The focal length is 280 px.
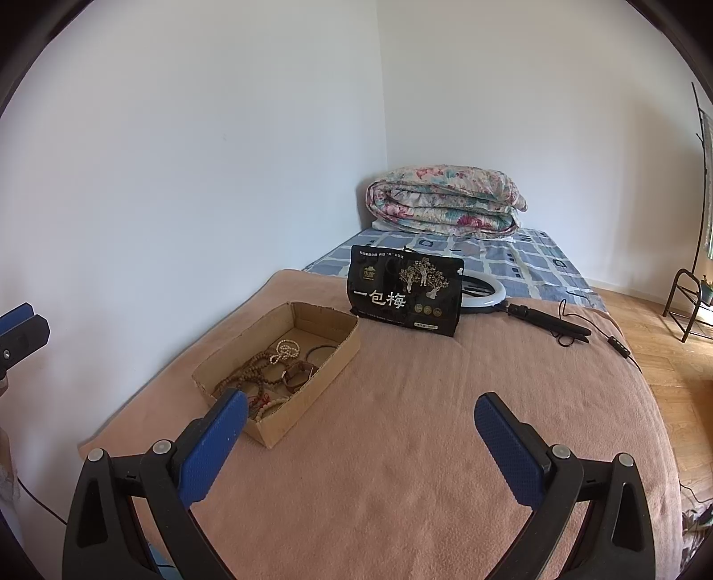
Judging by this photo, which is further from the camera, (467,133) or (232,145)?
(467,133)

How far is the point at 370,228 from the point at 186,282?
0.98 meters

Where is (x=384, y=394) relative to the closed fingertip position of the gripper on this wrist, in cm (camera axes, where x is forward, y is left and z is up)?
(26.8, -3.8, -8.8)

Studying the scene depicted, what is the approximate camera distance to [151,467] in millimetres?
52

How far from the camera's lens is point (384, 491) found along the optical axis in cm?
26.0

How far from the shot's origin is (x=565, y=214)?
4.069ft

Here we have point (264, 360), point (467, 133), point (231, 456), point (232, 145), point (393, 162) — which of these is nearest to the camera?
point (231, 456)

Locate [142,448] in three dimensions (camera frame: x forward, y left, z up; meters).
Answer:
(0.288, 0.336, -0.214)

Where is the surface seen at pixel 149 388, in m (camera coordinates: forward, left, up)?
(0.402, 0.403, -0.150)

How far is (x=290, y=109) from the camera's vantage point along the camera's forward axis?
669 millimetres

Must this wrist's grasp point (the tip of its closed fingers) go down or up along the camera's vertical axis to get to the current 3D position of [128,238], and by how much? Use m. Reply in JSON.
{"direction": "up", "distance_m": 0.168}

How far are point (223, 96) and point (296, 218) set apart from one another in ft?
1.52

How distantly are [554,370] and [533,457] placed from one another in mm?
449

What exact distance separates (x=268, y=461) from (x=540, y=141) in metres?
1.83

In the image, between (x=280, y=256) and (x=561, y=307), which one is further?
(x=280, y=256)

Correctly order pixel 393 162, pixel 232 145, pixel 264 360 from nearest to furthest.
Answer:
pixel 264 360, pixel 232 145, pixel 393 162

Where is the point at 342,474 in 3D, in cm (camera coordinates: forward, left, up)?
(28.4, 1.9, -19.4)

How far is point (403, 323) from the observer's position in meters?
0.54

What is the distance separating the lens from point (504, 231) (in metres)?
1.07

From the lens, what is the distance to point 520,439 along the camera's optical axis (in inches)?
2.84

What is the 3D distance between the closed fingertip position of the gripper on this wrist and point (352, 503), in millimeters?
214

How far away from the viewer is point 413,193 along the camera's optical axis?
1138mm

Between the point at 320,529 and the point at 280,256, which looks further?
the point at 280,256

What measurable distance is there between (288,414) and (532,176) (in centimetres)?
169.6

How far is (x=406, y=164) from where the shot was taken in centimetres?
149.2

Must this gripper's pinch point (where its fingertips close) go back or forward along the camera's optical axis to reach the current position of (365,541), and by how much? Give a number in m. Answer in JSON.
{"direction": "forward", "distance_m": 0.079}

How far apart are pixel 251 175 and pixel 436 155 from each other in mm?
1218
